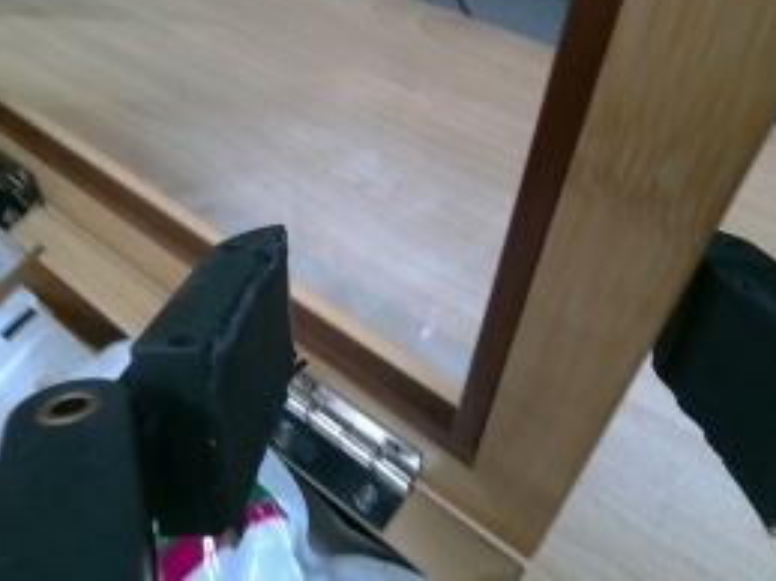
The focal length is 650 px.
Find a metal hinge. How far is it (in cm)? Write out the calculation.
Location: (355, 459)
Endpoints: (317, 484), (364, 418)
Span in pixels = sqrt((364 - 317)**2 + (484 - 418)**2) = 81 px
True span ~ 1.8 cm
Depth = focal length * true span / span in pixels = 650 * 1.8 / 81 = 14.4 cm
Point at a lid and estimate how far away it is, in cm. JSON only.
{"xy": [495, 178], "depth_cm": 27.4}
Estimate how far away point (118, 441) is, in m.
0.059
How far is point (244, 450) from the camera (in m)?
0.075
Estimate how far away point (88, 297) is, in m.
0.170
